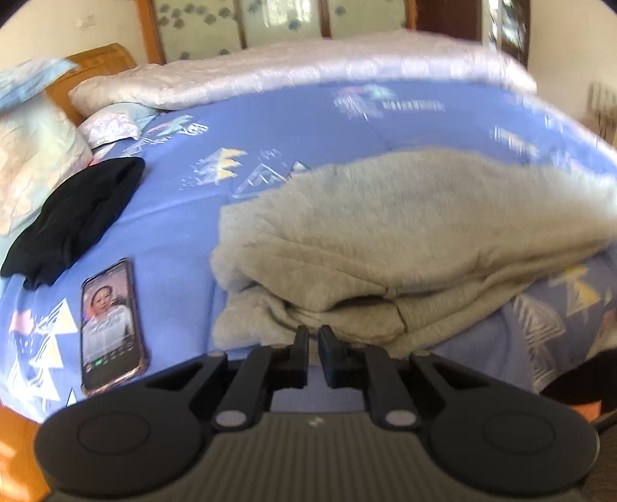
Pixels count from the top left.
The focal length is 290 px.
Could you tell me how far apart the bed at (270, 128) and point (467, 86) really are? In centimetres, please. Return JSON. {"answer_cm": 72.0}
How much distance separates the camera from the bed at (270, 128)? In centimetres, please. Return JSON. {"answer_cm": 52.6}
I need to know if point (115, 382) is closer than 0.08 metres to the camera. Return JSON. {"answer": false}
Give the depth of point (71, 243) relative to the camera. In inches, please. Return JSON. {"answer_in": 10.8}
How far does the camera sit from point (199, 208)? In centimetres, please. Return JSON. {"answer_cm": 34.9}
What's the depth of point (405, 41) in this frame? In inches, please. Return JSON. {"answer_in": 37.9}
